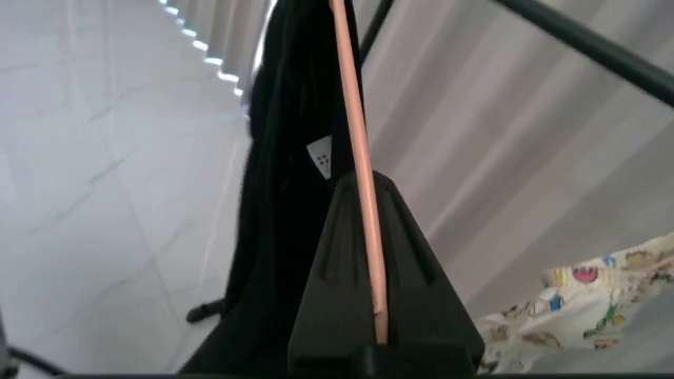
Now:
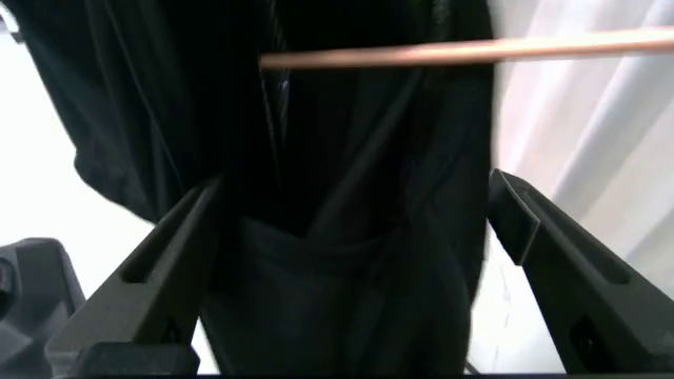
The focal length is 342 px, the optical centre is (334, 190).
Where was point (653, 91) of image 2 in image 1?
[503, 182]
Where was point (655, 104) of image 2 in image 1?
[503, 193]
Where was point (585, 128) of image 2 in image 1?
[456, 197]
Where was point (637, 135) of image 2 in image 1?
[488, 212]
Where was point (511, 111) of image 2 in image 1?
[409, 166]
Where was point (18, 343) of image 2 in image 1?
out of view
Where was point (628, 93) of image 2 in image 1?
[489, 179]
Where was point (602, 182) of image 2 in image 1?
[459, 243]
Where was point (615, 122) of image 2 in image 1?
[476, 198]
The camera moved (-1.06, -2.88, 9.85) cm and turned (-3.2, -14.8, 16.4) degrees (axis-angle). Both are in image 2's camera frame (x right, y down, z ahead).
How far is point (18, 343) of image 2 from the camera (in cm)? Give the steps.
Same point in image 1: out of view, so can't triangulate
Estimated depth: about 28.5 cm
